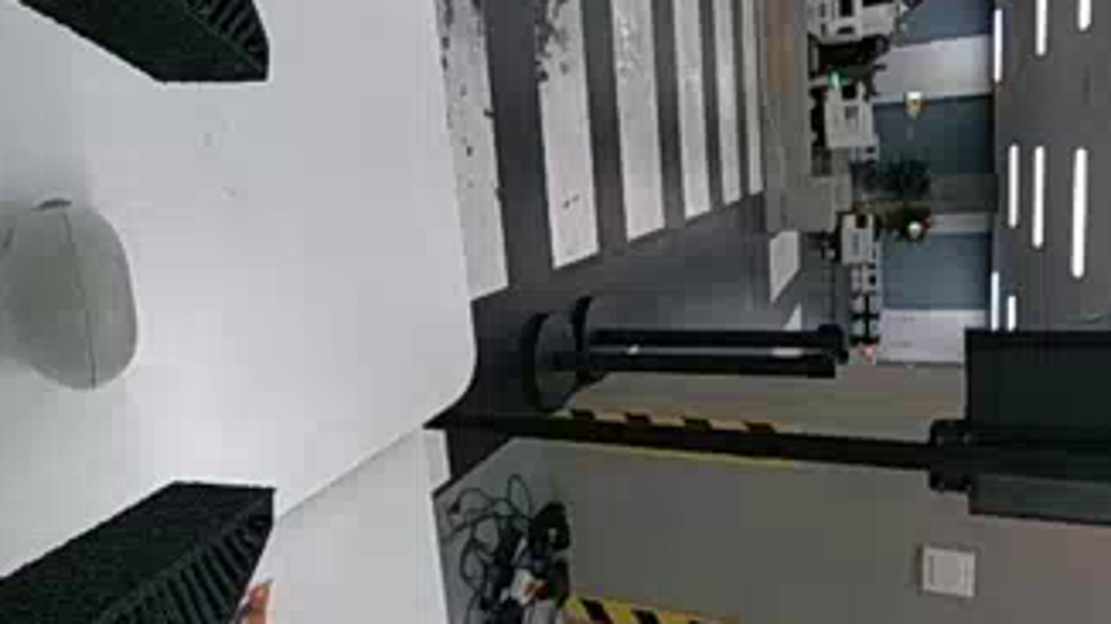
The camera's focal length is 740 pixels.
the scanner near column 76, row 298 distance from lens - 237 millimetres
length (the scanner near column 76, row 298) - 66 millimetres
